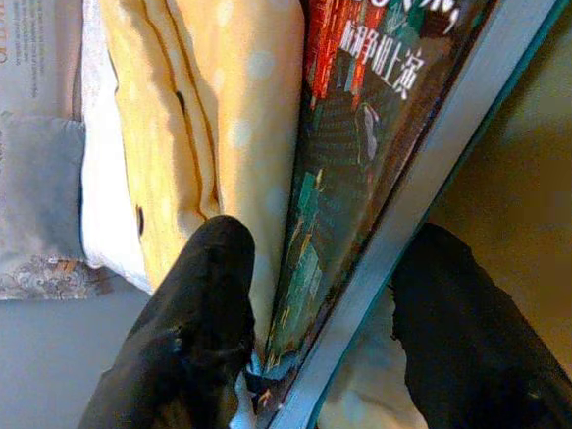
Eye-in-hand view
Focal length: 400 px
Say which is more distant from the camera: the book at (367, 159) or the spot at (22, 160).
The spot at (22, 160) is the farther one.
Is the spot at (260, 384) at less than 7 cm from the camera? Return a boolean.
False
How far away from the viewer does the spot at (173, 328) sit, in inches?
2.5 in or so.
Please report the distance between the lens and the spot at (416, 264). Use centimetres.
7.8 cm or so.
